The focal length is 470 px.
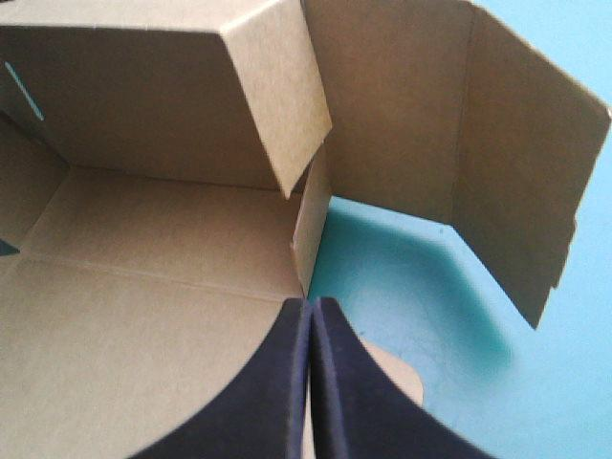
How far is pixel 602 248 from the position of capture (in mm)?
361

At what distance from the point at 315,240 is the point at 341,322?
270 millimetres

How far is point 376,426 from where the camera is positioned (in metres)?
0.067

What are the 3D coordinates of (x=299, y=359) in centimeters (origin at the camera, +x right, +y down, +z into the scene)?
(-0.1, 2.9, 9.0)

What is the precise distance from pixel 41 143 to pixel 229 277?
8.89 inches

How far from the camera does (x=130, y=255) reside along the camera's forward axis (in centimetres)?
42.0

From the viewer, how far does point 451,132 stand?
11.78 inches

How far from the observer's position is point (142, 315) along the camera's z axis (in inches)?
15.16

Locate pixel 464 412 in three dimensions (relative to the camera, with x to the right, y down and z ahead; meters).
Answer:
(0.105, 0.135, 0.313)

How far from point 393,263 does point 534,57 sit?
205 mm

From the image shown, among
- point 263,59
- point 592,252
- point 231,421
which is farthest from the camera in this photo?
point 592,252

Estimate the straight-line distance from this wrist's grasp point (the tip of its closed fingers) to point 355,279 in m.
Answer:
0.259

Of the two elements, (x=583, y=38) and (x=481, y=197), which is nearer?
(x=481, y=197)

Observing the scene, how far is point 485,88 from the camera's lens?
25.2 centimetres

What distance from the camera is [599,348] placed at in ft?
1.058

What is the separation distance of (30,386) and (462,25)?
391 millimetres

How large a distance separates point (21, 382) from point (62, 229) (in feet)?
0.462

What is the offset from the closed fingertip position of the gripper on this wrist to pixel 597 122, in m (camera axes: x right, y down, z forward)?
(0.117, -0.066, 0.071)

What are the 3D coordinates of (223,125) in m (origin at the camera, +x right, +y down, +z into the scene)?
(-0.059, -0.059, 0.341)

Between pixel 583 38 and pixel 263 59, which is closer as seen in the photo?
pixel 263 59

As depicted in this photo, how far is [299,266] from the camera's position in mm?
338

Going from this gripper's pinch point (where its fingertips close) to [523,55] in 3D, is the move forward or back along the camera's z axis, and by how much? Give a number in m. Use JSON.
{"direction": "forward", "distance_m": 0.095}

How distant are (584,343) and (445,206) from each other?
13.2 cm

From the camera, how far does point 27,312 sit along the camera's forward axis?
1.339 feet

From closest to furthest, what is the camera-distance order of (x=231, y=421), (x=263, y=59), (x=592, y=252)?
(x=231, y=421)
(x=263, y=59)
(x=592, y=252)

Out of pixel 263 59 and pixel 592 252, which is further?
pixel 592 252

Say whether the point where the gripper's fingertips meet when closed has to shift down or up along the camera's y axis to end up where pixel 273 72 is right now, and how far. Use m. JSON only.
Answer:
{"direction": "up", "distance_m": 0.105}
